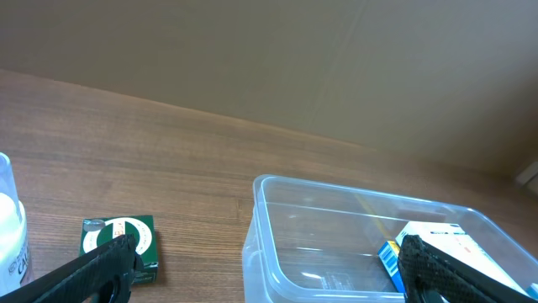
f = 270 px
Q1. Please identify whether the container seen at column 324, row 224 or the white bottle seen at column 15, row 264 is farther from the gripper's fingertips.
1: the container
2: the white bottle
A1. 1

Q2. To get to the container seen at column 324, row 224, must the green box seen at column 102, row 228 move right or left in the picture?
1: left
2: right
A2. 2

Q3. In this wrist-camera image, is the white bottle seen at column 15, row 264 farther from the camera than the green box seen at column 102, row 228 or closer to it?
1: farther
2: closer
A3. 2

